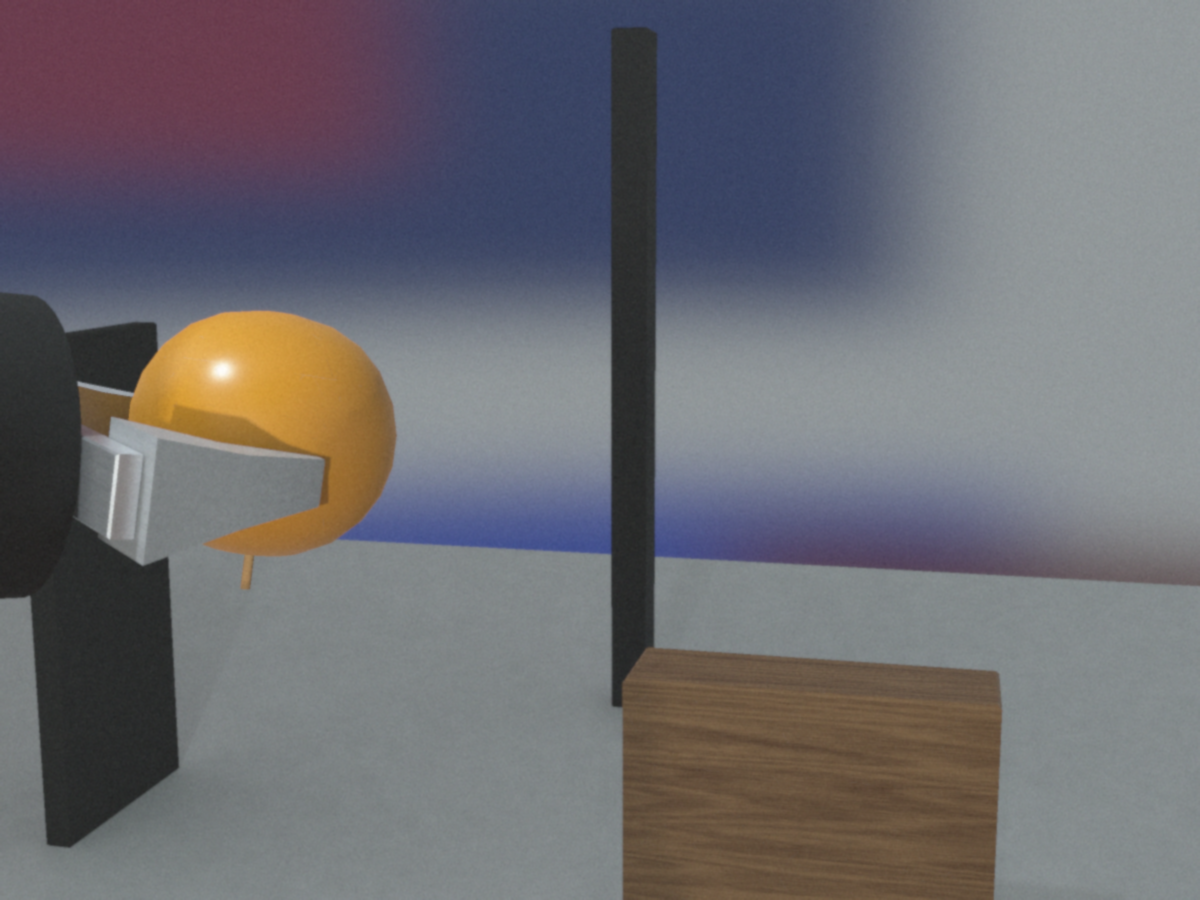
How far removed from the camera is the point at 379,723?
3136mm

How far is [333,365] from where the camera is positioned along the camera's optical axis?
0.36 metres

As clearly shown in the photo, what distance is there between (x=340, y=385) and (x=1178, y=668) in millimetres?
3473

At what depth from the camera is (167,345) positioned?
1.196 feet

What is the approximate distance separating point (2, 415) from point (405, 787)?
101.69 inches

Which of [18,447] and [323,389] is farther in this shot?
[323,389]

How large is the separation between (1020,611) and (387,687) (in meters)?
1.70

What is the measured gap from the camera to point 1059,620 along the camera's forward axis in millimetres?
3887

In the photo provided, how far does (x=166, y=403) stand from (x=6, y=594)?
56 millimetres

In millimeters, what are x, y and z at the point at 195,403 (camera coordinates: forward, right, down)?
(348, -94, -11)

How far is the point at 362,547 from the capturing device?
470.6 cm

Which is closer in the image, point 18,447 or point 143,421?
point 18,447

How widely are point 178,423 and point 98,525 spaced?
4.7 cm

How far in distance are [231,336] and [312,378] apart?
22mm

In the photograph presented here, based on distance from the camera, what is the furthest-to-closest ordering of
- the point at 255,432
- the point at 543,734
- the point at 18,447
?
the point at 543,734
the point at 255,432
the point at 18,447

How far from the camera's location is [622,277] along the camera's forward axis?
10.084 feet

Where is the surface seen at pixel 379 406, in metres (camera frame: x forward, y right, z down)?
(0.369, -0.054, -0.011)

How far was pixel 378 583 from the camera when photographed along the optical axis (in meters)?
4.27

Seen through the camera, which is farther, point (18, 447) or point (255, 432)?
point (255, 432)

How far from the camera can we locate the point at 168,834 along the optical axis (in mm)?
2592

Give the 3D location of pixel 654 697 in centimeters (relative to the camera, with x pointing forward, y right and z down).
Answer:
(159.9, 5.8, 26.3)

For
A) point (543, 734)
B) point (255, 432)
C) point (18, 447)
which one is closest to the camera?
point (18, 447)

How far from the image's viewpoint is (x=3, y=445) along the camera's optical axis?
0.30m
